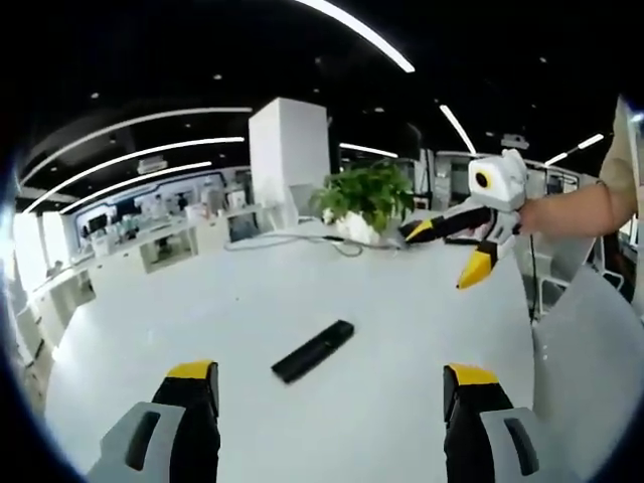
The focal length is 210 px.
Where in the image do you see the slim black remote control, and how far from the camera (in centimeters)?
[313,350], 28.8 centimeters

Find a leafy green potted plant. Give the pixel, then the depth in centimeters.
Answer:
(364,195), 68.0 centimeters

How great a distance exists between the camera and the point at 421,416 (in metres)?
0.178

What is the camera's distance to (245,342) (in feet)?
1.050

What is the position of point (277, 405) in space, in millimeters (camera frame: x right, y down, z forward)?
(-69, 176, 209)

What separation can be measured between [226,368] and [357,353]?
20.0 cm

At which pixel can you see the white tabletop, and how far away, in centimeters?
[201, 313], 40.3 centimeters

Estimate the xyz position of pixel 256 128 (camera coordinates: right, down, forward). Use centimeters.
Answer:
(-131.3, -222.7, 291.1)

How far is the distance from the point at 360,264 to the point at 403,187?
12.40 inches

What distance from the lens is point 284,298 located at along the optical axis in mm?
460

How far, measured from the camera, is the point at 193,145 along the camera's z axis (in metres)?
3.672

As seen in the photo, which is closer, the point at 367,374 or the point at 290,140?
the point at 367,374

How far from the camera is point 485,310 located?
1.108ft

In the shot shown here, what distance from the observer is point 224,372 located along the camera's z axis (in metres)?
0.254

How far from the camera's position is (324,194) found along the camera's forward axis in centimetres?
72.9

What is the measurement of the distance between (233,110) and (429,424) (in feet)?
13.822

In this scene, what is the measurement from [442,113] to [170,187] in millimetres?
5940

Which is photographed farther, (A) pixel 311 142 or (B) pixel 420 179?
(A) pixel 311 142

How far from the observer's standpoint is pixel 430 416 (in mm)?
175

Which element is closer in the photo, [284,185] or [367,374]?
[367,374]
